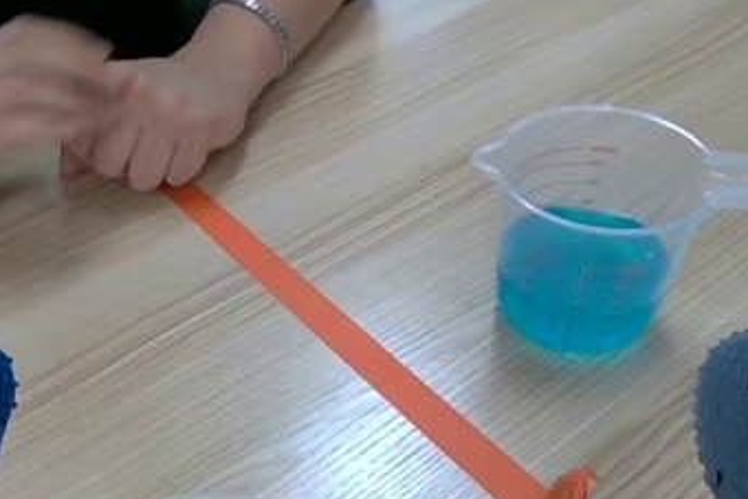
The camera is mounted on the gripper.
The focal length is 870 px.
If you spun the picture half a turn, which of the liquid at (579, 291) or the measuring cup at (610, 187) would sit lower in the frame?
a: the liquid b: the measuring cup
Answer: b
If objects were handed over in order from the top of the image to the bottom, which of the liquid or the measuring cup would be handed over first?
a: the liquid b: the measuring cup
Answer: b
